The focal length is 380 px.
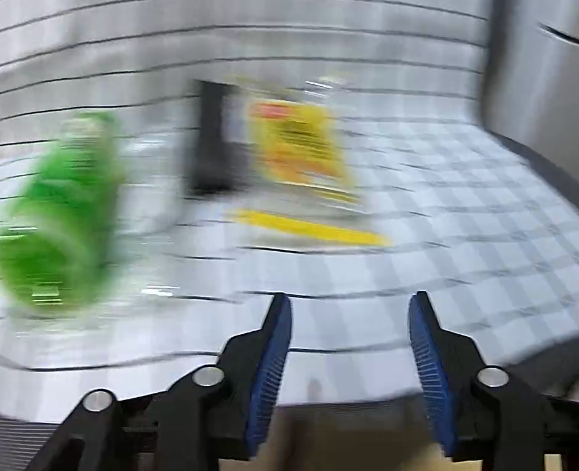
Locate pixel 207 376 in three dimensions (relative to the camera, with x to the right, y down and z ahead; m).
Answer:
(-0.020, 0.032, 0.082)

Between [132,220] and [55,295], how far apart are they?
3.62 inches

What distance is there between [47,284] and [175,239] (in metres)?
0.097

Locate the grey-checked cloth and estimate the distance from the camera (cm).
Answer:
(407,191), 33.1 cm

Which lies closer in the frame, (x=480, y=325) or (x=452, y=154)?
(x=480, y=325)

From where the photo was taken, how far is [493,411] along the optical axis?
6.7 centimetres

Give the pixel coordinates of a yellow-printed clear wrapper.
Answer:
(299,154)

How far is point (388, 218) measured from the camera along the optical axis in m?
0.300

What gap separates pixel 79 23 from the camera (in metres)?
0.304

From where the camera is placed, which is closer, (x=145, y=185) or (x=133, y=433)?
(x=133, y=433)

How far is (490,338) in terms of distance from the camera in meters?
0.209

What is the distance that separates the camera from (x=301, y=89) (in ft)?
1.421

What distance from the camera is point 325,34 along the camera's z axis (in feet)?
1.291

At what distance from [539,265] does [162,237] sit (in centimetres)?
29.3

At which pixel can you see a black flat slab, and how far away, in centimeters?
[213, 136], 29.8 centimeters

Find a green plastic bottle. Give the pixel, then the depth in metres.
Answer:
(59, 216), 0.189 metres

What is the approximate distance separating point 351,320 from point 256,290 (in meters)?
0.058

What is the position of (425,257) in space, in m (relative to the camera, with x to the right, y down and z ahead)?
(0.099, 0.017, 0.265)

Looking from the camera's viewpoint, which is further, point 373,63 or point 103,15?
point 373,63

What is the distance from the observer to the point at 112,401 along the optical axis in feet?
0.241

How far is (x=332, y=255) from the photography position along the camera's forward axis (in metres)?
0.260
